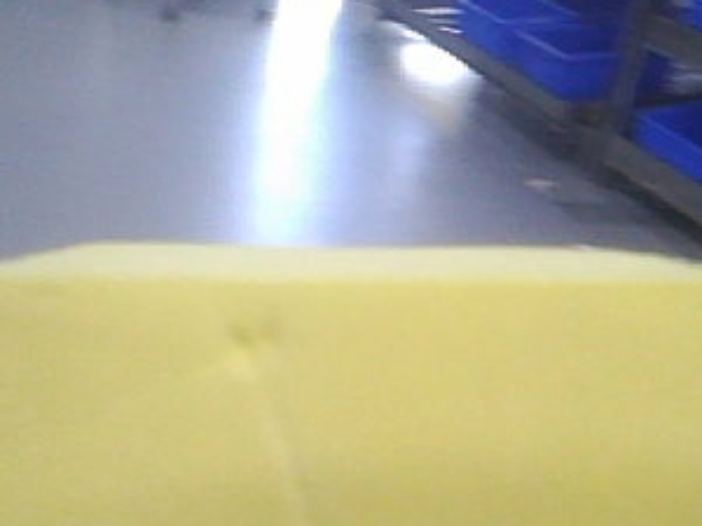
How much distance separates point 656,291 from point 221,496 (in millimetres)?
32

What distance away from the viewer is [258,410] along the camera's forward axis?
0.252ft

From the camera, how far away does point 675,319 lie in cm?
7.9

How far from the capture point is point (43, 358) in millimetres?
77

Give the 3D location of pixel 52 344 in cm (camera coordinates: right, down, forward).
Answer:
(-2.0, 0.5, 7.7)

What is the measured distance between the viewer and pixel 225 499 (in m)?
0.08

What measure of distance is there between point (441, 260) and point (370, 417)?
0.039 ft

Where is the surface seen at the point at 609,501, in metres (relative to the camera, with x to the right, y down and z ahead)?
(0.018, 0.016, 0.079)

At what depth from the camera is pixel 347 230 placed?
2.87m

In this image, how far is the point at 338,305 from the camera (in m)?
0.08

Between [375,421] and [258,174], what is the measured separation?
10.005ft

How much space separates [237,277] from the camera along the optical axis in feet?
0.25

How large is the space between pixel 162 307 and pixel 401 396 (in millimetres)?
17

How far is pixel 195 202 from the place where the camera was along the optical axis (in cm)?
286.9

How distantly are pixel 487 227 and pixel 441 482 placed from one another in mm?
2975

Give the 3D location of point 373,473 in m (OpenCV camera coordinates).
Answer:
(0.001, 0.014, 0.077)

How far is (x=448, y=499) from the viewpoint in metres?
0.08
